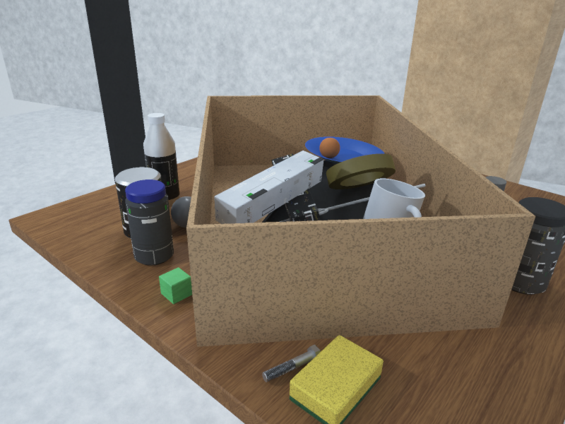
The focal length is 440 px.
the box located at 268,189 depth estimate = 0.59 metres
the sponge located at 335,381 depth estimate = 0.47 metres
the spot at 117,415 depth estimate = 1.45 metres
